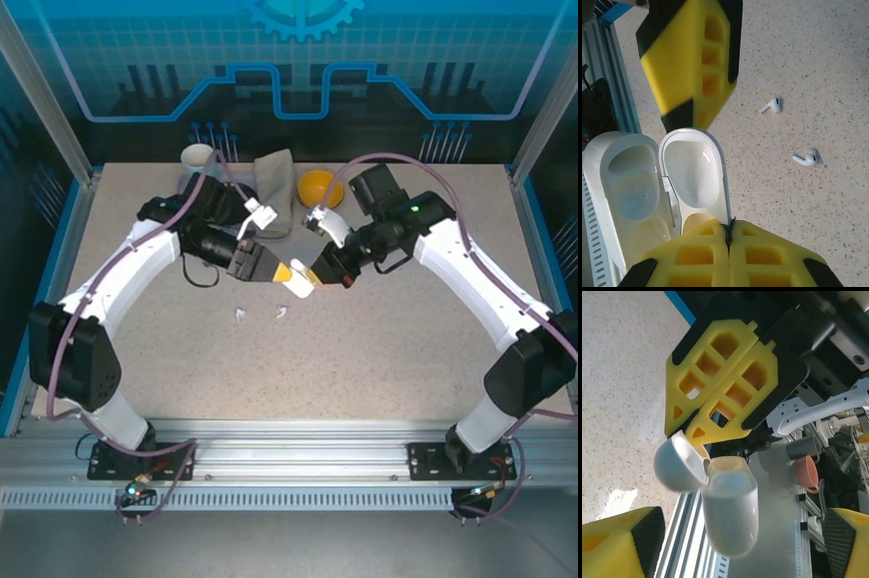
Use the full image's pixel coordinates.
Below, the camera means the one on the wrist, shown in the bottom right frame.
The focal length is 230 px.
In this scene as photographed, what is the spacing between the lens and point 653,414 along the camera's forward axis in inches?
16.83

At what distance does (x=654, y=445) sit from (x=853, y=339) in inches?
14.24

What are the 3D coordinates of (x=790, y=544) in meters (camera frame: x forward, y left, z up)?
(0.705, -0.201, -0.341)

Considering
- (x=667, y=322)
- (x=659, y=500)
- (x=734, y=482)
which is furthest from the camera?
(x=667, y=322)

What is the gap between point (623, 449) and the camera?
1.179 feet

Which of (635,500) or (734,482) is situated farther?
(635,500)

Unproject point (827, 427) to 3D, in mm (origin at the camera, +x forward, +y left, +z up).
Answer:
(1370, -617, 45)

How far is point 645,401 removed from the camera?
423 millimetres

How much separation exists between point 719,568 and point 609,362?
41.4 cm

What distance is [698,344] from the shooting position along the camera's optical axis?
0.336ft

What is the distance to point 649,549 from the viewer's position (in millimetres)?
83

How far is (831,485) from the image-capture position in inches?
61.14

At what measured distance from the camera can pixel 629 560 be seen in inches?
2.78

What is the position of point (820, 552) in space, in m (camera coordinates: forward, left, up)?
(0.886, -0.372, -0.464)

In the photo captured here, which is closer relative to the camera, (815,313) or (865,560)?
(865,560)

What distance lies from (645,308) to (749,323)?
492 mm

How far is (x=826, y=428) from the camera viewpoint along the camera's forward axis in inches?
54.03

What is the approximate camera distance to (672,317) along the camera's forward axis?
0.56 metres

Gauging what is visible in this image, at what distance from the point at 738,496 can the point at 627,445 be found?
32.5 centimetres

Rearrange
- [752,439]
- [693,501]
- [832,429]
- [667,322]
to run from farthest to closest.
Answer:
[832,429], [667,322], [752,439], [693,501]

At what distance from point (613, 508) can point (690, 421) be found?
0.27 m

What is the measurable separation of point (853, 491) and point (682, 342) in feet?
5.95

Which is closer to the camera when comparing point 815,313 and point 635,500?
point 815,313
